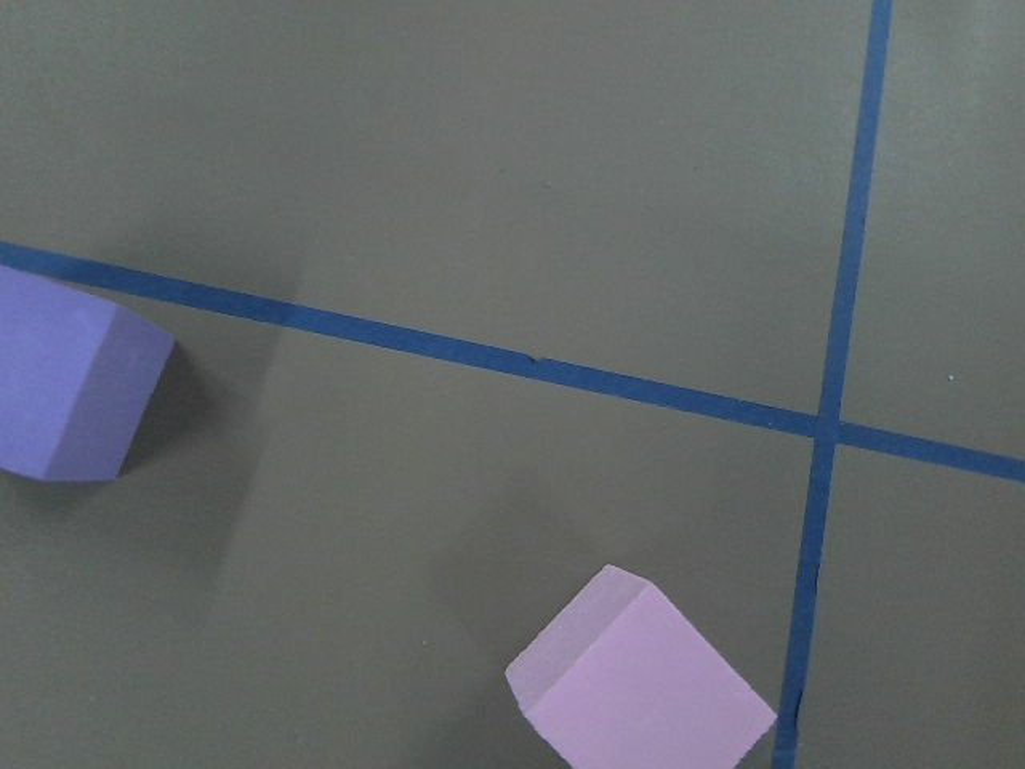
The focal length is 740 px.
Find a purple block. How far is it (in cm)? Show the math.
Pixel: (84, 361)
Endpoints: (29, 477), (90, 294)
Apparent size = √((90 − 29)² + (477 − 294)²) = 193 px
True size ≈ 6.0 cm
Distance = focal length × true size / apparent size = 740 × 6.0 / 193 = 23.0 cm
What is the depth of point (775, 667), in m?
0.32
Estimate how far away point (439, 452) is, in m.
0.31
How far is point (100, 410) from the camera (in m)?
0.25
